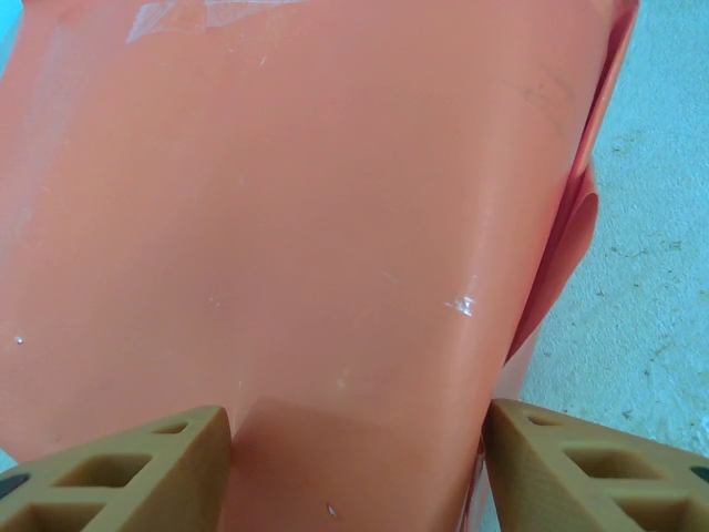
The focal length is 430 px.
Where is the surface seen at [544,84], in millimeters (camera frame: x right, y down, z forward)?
(36, -33, 79)

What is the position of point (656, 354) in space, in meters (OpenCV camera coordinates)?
(0.090, 0.027, 0.126)

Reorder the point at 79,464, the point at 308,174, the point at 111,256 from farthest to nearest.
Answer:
the point at 111,256, the point at 308,174, the point at 79,464

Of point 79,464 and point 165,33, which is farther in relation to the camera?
point 165,33

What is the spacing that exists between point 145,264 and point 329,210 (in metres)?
0.054

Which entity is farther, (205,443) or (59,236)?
(59,236)

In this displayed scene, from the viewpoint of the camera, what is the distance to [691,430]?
119 millimetres

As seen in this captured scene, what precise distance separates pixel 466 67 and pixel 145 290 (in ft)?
0.302

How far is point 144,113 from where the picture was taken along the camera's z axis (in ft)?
0.401

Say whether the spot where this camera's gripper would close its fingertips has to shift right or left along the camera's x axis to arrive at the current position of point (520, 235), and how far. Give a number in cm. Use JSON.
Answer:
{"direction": "right", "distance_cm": 3.0}

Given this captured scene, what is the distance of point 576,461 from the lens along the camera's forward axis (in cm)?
7.1

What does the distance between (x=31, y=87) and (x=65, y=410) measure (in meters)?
0.112

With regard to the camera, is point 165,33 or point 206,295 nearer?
point 206,295

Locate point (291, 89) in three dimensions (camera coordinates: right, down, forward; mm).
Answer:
(-14, -41, 102)

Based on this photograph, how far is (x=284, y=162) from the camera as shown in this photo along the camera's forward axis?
99 millimetres

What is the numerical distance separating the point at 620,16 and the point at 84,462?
129mm

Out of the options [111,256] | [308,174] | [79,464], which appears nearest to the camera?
[79,464]

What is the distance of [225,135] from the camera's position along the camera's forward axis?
108mm

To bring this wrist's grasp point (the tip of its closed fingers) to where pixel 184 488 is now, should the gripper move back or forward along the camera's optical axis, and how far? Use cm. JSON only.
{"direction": "back", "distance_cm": 2.3}

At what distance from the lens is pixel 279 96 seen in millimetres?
103

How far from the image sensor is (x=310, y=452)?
83 mm

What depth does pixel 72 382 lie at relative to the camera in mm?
115

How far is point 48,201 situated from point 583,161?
0.148 meters

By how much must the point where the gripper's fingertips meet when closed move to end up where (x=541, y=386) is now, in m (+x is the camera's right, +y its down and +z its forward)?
(0.060, 0.005, 0.042)

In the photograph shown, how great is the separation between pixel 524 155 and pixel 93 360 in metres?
0.115

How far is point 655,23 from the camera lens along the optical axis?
0.146 meters

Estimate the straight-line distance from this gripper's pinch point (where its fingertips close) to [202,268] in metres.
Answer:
0.050
